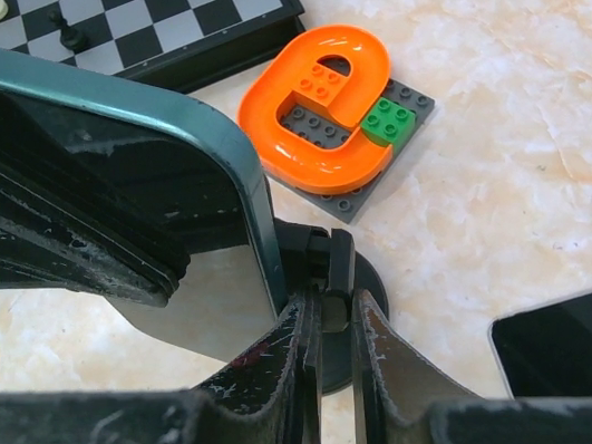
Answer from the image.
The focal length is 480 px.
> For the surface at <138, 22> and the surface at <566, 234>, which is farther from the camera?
the surface at <138, 22>
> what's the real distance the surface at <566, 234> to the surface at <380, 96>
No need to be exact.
about 18 cm
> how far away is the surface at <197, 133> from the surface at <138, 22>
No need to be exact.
about 41 cm
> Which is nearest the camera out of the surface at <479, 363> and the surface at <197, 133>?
the surface at <197, 133>
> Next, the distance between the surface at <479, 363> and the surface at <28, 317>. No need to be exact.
about 34 cm
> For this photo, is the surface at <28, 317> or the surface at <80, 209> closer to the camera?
the surface at <80, 209>
